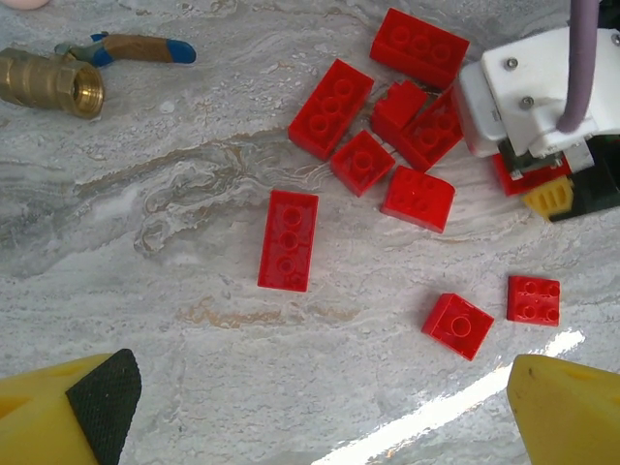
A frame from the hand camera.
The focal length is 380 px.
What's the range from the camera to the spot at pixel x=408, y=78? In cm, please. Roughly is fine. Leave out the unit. 29
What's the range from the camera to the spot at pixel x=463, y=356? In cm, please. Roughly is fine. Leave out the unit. 24
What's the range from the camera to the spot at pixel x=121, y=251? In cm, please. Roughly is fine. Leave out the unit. 27
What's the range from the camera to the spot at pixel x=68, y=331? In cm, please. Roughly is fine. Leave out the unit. 26
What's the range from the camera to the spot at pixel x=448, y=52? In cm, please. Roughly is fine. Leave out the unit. 27
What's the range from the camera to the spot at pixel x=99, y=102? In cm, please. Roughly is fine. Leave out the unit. 28
